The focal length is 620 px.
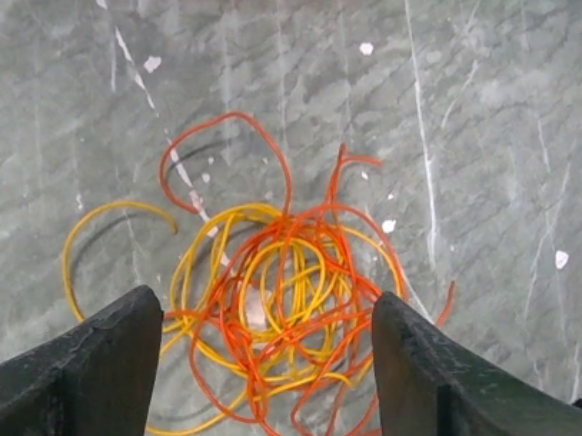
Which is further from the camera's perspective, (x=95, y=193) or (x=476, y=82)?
(x=476, y=82)

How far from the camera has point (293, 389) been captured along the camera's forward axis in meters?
0.295

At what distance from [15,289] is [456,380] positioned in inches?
9.02

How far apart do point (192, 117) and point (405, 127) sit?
11.3cm

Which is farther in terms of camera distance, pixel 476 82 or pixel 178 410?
pixel 476 82

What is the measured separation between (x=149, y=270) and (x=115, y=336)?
0.177 m

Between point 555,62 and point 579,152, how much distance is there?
5.5 centimetres

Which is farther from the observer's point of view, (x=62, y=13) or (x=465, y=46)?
(x=465, y=46)

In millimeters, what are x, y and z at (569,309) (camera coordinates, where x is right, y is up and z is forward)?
(156, -51, 343)

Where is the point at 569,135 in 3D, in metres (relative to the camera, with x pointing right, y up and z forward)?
(0.162, 0.048, 0.358)

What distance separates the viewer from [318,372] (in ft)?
0.977

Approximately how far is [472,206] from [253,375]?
0.487 ft

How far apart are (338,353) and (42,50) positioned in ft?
0.653

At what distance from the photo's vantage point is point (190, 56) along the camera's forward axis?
0.989 feet

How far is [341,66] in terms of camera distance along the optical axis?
1.061 ft

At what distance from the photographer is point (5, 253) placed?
0.877ft

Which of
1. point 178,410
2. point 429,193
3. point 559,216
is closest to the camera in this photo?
point 178,410

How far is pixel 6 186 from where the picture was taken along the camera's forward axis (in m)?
0.271

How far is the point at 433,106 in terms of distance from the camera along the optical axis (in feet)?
1.101

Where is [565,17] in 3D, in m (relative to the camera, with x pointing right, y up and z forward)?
(0.164, 0.120, 0.368)

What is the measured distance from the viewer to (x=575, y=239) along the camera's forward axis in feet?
1.149

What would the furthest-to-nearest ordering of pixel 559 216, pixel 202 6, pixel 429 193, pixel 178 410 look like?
pixel 559 216
pixel 429 193
pixel 202 6
pixel 178 410

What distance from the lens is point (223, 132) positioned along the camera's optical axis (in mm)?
301
